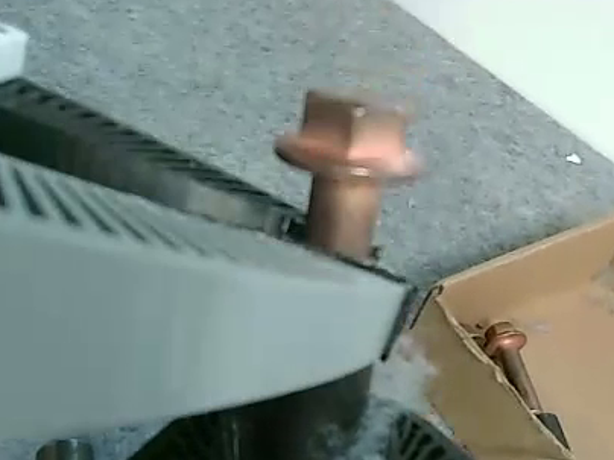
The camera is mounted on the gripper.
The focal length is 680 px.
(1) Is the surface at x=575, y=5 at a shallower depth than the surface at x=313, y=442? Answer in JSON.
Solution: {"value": false}
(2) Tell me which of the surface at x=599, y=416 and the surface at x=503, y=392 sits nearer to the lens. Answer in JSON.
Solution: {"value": "surface at x=503, y=392"}
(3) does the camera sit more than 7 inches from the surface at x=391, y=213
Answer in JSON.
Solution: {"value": true}
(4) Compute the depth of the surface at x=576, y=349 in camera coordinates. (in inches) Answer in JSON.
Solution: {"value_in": 13.4}
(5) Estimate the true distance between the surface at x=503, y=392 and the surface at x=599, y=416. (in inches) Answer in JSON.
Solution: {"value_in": 3.6}
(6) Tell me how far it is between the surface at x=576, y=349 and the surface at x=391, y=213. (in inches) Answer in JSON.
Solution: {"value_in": 4.8}
